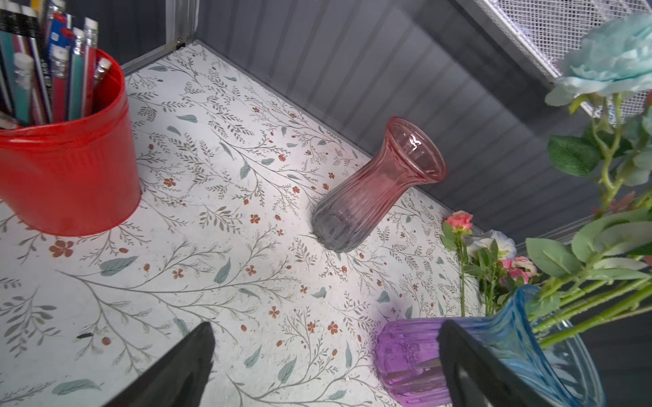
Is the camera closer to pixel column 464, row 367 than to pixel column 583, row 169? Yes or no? Yes
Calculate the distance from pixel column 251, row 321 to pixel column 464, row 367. The estimated distance from pixel column 464, row 367 to pixel column 251, row 321 is 27.3 cm.
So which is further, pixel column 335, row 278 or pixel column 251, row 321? Depth comparison of pixel column 335, row 278 and pixel column 251, row 321: the farther is pixel column 335, row 278.
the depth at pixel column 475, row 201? The z-distance from the camera to pixel column 475, row 201 is 73.3 cm.
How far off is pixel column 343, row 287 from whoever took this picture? Relative to the camera, pixel column 343, row 287 sits at a depth of 38.7 cm.
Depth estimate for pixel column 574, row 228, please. The distance between the camera and pixel column 574, row 228 comes out to 70.7 cm.
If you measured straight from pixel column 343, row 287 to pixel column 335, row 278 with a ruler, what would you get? Pixel column 343, row 287 and pixel column 335, row 278 sit about 1.9 cm from each other.
